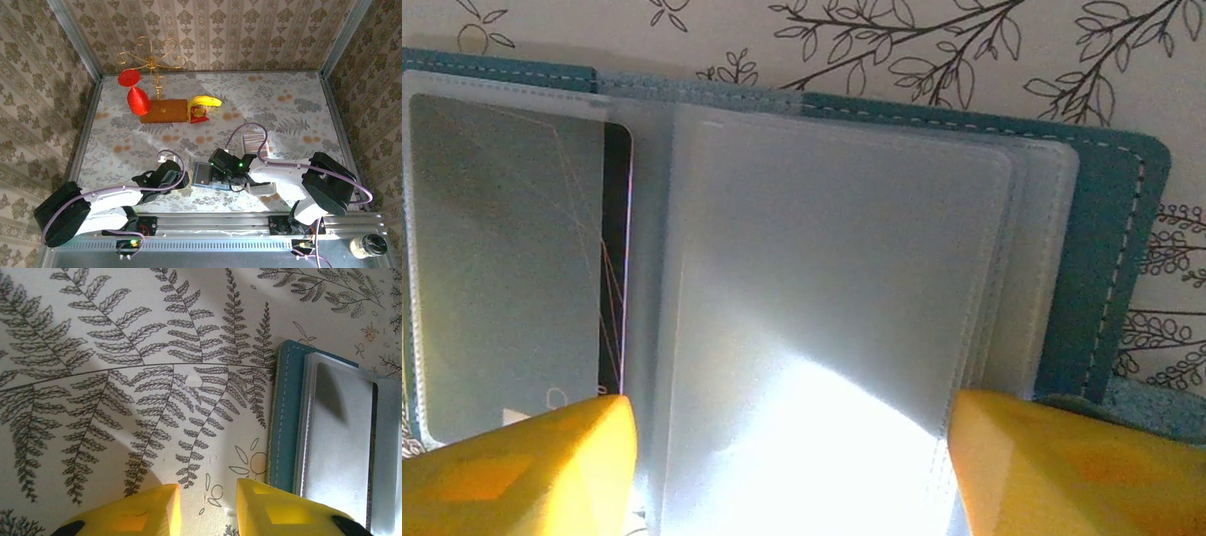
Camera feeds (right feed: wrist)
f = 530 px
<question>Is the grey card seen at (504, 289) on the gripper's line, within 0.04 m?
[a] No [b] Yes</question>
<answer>a</answer>
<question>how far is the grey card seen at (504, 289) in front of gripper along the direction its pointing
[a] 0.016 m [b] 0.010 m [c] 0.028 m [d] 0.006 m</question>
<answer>c</answer>
